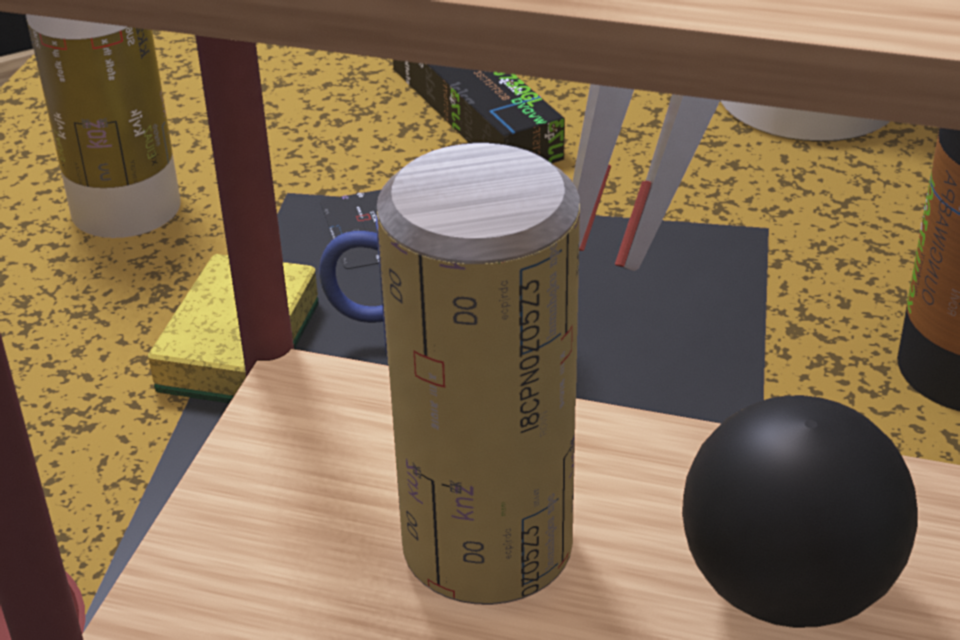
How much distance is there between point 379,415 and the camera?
0.534m

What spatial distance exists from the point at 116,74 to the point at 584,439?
56.4 cm

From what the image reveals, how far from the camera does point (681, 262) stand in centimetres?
101.2

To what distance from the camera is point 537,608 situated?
463 mm

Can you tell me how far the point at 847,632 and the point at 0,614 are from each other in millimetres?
480

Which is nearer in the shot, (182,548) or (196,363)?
(182,548)

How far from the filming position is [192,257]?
3.378ft

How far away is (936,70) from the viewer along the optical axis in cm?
26.0

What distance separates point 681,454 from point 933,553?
87 millimetres

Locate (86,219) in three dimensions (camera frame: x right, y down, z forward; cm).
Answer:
(-26.7, -6.8, 104.7)

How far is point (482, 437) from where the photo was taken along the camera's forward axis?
1.373 feet

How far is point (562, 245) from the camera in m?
0.393

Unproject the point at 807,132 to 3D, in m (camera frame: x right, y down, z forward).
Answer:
(0.237, -0.136, 1.120)

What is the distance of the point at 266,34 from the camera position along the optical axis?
294mm

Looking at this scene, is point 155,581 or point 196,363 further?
point 196,363

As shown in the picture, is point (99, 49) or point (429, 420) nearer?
point (429, 420)

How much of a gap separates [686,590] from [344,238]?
474mm
